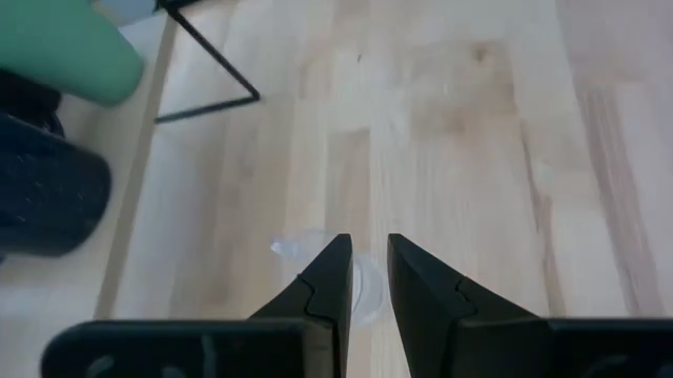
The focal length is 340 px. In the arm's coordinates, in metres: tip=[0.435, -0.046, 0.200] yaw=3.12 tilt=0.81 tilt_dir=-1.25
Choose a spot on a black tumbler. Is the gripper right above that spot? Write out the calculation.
Black tumbler: pixel (55, 176)
Going straight down, the gripper lands at: (432, 304)
Offset right in the image ≈ -0.214 m
Offset up in the image ≈ 0.071 m
Image right, in the arm's axes = (cos(yaw), sin(yaw)) = (cos(3.12), sin(3.12)) = (-1.000, 0.022)
Image up, in the arm's axes = (-sin(yaw), cos(yaw)) = (-0.022, -1.000)
Move = offset right × image right + offset up × image up = -0.214 × (-1.000, 0.022) + 0.071 × (-0.022, -1.000) = (0.212, -0.076) m
Goal = tip + move = (0.435, -0.046) + (0.212, -0.076) = (0.647, -0.122) m
Distance to move = √(0.212² + (-0.076)²) = 0.225 m
Lined up (within 0.02 m)? 0.225 ≥ 0.02, so no
